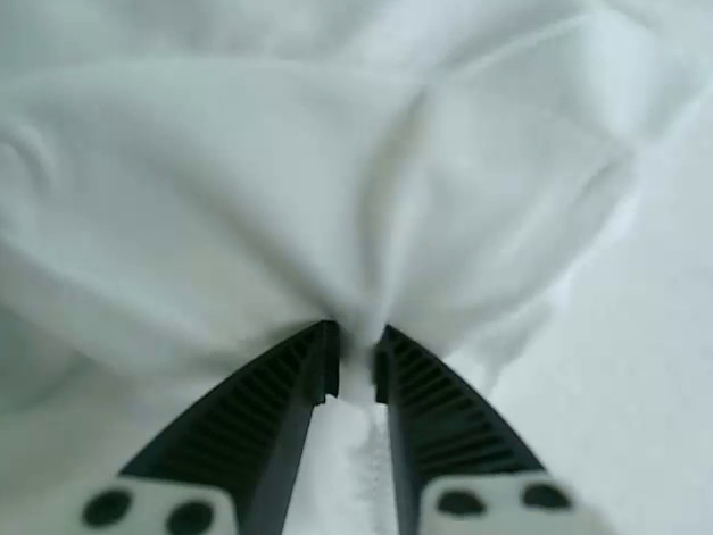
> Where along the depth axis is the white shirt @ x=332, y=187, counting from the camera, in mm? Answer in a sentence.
The estimated depth of the white shirt @ x=332, y=187 from the camera is 124 millimetres.
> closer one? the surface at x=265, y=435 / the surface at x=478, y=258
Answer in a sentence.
From the camera's viewpoint, the closer of the surface at x=265, y=435 and the surface at x=478, y=258 is the surface at x=265, y=435.
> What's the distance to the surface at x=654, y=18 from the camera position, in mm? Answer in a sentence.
The z-distance from the camera to the surface at x=654, y=18 is 112 millimetres.
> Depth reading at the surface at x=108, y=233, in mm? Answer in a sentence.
Relative to the camera, the surface at x=108, y=233 sits at a depth of 128 millimetres.
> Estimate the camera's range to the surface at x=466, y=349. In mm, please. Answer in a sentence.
The distance between the lens and the surface at x=466, y=349 is 132 millimetres.
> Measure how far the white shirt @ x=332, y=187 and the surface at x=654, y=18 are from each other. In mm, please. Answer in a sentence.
The distance of the white shirt @ x=332, y=187 from the surface at x=654, y=18 is about 81 millimetres.
